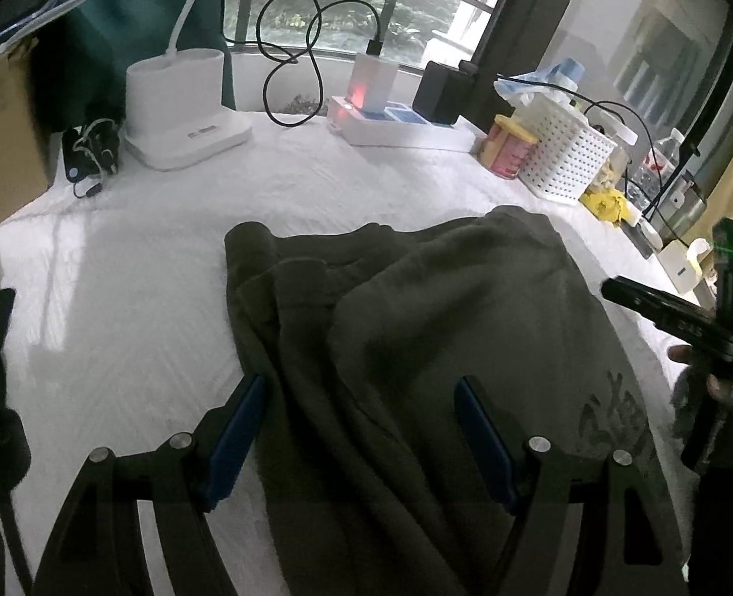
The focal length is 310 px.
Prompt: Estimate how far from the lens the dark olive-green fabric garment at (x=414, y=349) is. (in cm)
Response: 13.4cm

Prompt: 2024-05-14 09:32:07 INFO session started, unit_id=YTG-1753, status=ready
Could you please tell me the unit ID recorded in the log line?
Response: The unit ID recorded in the log line is YTG-1753.

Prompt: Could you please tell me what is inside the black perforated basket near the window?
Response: The perforated basket is actually white, and it appears to hold a blue and white plastic package.

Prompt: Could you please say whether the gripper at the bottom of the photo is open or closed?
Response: The gripper appears to be open, with its two jaws spread apart.

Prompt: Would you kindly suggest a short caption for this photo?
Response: Robot grippers over a dark garment

